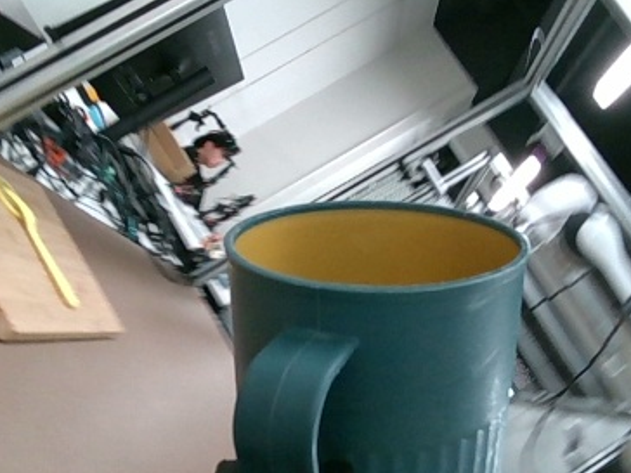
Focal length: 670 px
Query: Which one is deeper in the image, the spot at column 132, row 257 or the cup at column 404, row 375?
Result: the spot at column 132, row 257
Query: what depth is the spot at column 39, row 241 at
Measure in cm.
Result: 77.7 centimetres
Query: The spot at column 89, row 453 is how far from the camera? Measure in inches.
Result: 24.9 inches
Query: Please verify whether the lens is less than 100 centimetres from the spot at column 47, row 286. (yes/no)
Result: yes
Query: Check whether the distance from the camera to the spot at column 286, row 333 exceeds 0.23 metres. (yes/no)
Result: no
